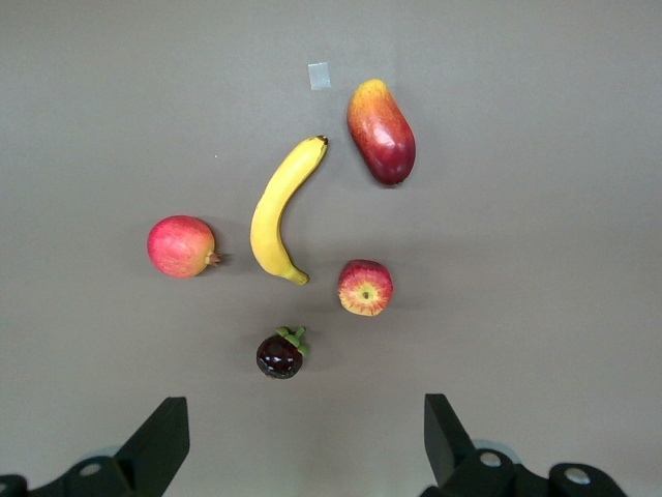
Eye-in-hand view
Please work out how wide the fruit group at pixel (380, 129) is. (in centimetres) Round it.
about 6 centimetres

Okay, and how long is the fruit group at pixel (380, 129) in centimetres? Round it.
about 12 centimetres

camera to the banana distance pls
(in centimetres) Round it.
about 48 centimetres

